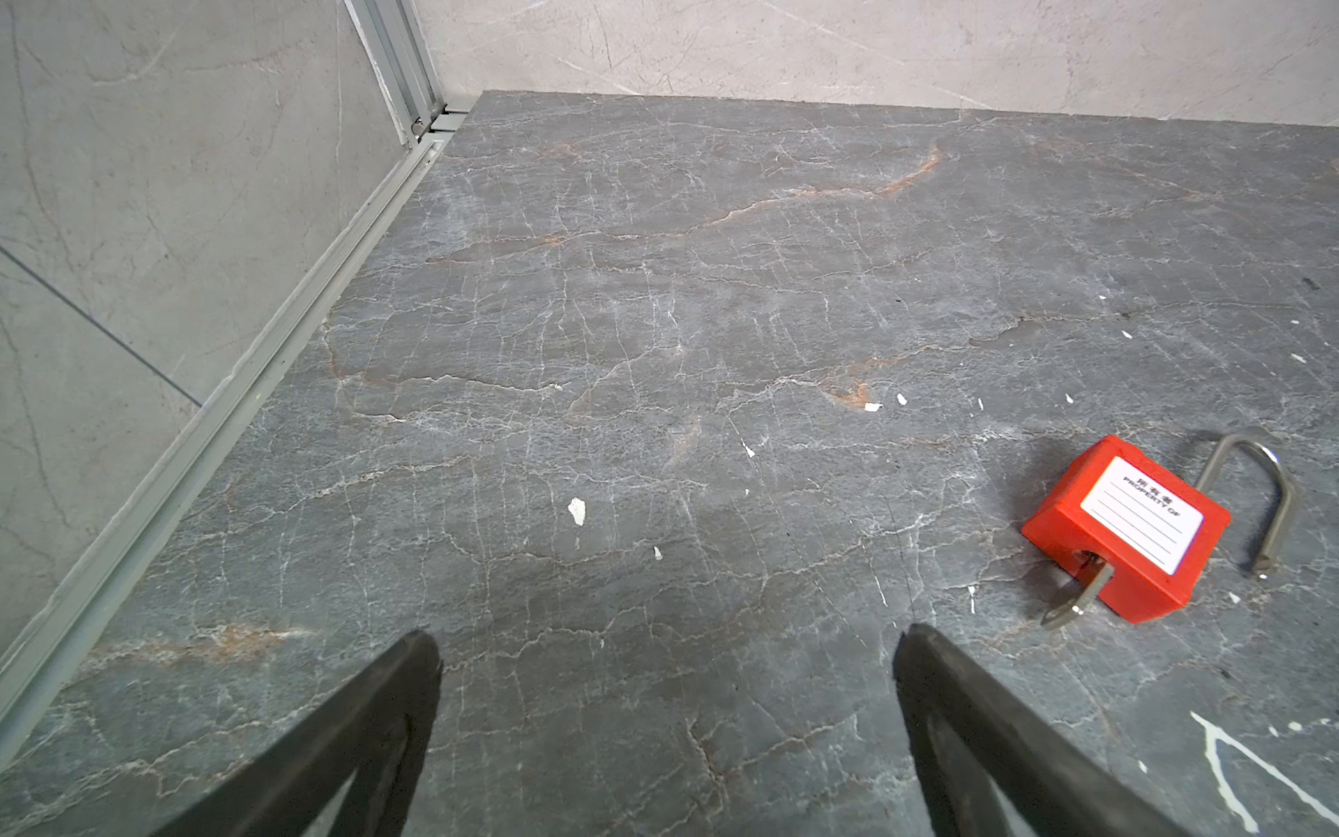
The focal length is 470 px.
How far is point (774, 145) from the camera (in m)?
0.32
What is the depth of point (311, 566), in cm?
16.7
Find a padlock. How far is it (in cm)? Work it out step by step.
Pixel: (1123, 524)
Endpoints: (1156, 463), (1166, 614)
Apparent size = √((1166 − 1156)² + (614 − 463)²) = 151 px
Actual size ≈ 4.9 cm
Depth = focal length × actual size ÷ apparent size = 470 × 4.9 ÷ 151 = 15.3 cm
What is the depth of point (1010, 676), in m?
0.15
